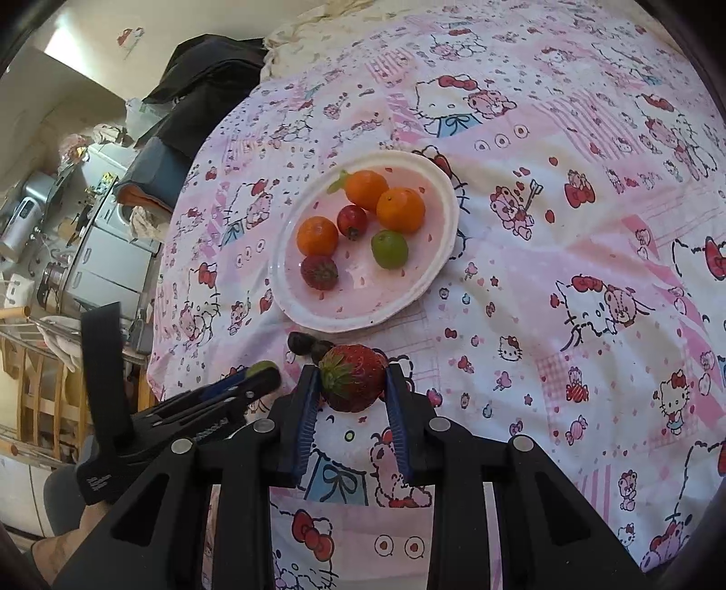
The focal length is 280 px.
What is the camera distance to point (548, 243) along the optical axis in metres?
0.171

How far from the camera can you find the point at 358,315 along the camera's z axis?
22.9 cm

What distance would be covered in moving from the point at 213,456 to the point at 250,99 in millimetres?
788

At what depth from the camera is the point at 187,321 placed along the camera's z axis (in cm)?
36.7

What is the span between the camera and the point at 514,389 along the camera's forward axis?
0.149 meters

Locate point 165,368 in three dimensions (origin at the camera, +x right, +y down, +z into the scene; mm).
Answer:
(-295, 106, 365)

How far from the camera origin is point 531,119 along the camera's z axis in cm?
18.3

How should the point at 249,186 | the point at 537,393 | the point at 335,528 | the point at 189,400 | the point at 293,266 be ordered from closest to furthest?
1. the point at 537,393
2. the point at 335,528
3. the point at 189,400
4. the point at 293,266
5. the point at 249,186

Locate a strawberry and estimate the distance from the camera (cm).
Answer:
(353, 384), 10.6 cm

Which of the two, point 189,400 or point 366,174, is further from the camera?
point 366,174

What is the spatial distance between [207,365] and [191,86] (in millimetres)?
1141

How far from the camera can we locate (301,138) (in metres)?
0.392

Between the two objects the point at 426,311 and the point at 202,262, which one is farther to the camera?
the point at 202,262

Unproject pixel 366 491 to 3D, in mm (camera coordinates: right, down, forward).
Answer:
(11, 134, 164)

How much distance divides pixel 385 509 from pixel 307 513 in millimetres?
66

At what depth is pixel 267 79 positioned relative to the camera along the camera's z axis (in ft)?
2.081

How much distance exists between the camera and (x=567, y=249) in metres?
0.161

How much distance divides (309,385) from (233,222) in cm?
36.1
